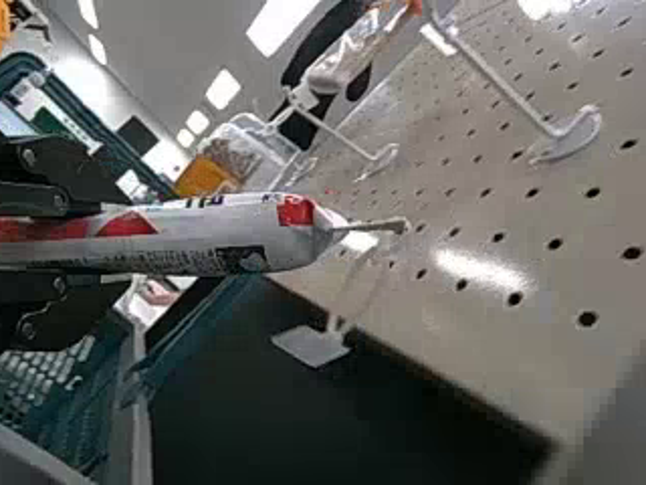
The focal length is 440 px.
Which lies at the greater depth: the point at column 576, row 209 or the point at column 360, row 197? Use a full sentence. Measured from the camera, the farther of the point at column 576, row 209 and the point at column 360, row 197 is the point at column 360, row 197.
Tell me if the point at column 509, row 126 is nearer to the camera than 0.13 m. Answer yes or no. No
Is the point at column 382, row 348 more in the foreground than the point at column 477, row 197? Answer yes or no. Yes
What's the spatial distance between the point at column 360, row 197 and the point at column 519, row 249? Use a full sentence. The Euclidean distance from the point at column 360, row 197 to the point at column 519, row 249 measures 0.188 m.
